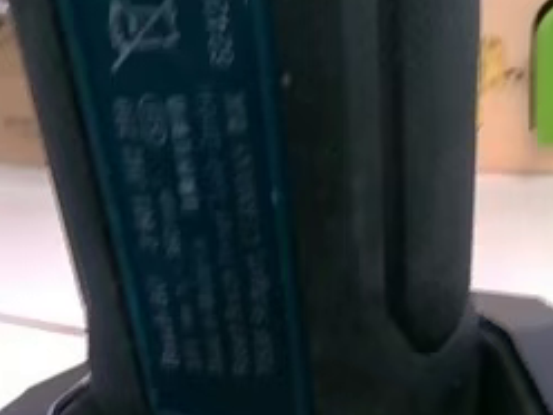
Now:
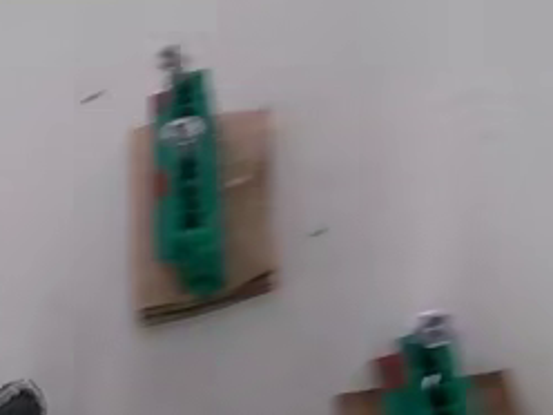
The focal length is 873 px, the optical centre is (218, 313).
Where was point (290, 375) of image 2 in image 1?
out of view
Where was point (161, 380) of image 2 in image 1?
out of view
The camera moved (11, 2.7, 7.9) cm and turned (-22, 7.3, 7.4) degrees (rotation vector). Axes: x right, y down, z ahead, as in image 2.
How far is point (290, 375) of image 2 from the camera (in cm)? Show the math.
Same point in image 1: out of view, so can't triangulate
Estimated depth ≈ 13.5 cm
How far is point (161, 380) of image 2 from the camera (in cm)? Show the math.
Same point in image 1: out of view, so can't triangulate
Estimated depth ≈ 13.6 cm
